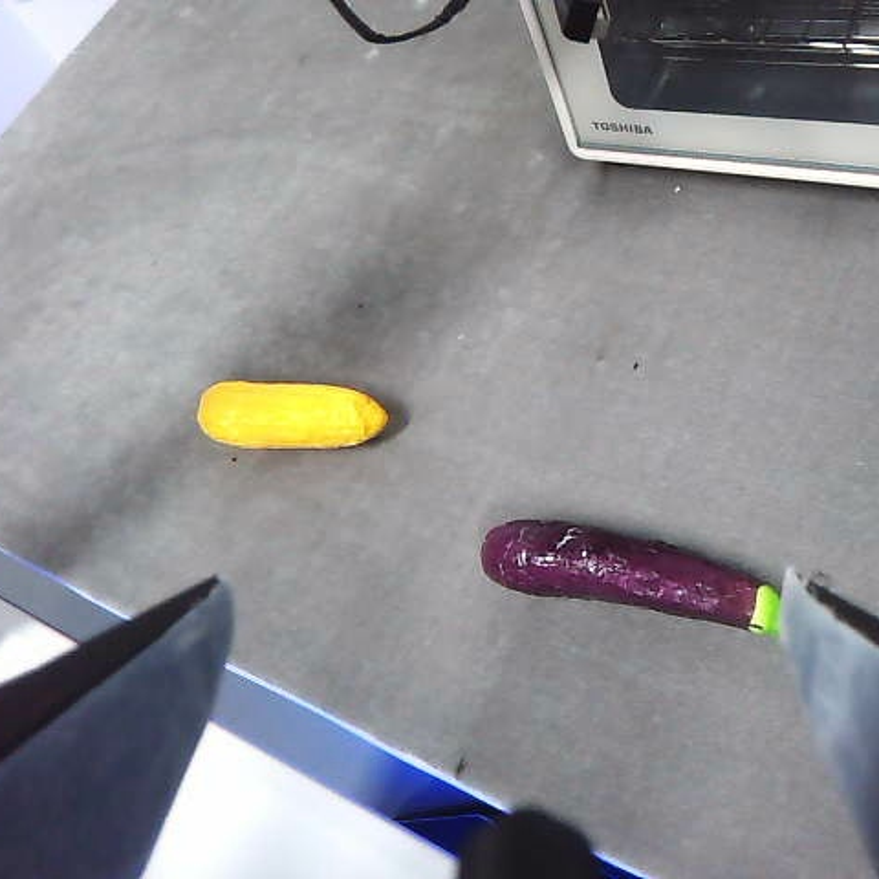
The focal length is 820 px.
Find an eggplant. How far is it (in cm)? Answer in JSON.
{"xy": [561, 559], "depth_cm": 41.4}
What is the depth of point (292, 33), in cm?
79.2
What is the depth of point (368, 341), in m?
0.576
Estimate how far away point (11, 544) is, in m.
0.585
